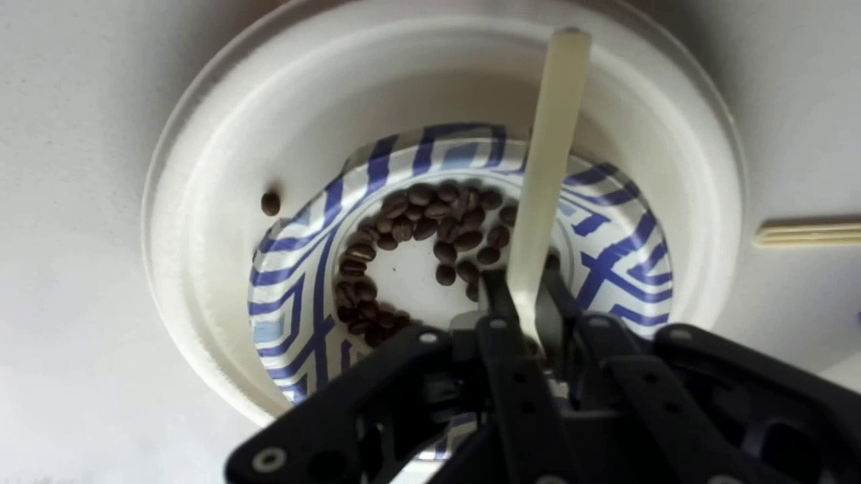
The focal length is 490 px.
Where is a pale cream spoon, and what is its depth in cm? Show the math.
Location: (548, 154)
Edge pixels: (523, 179), (560, 186)
Apparent size = √((560 − 523)² + (186 − 179)²) = 38 px
Physical size ≈ 1.0 cm
Distance = focal length × physical size / apparent size = 490 × 1.0 / 38 = 12.9 cm
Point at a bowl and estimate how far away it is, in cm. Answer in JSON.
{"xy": [290, 316], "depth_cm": 16.6}
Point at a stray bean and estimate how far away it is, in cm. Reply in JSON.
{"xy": [270, 203], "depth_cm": 17.0}
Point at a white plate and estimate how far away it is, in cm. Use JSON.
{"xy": [192, 222], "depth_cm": 15.9}
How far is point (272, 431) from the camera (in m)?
0.090
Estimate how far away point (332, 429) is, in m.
0.091
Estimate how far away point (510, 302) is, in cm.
14.4
